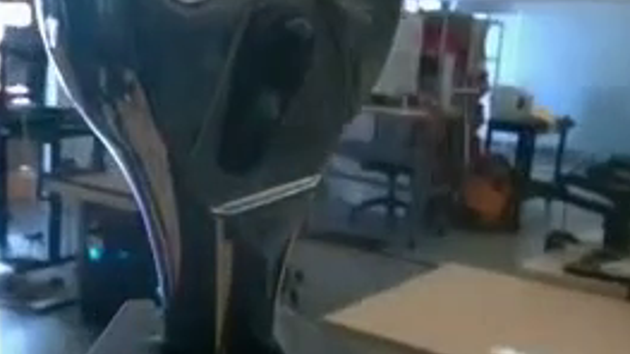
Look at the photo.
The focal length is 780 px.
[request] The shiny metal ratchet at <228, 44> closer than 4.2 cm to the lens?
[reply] no
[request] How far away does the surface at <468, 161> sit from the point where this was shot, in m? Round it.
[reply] Approximately 5.52 m.
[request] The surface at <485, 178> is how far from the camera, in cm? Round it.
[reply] Estimated at 551 cm.
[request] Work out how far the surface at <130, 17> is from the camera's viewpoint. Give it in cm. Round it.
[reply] Roughly 7 cm.
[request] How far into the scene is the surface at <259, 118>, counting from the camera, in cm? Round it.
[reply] Roughly 8 cm from the viewpoint.
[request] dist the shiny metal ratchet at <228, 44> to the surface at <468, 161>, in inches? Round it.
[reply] About 218 in apart.
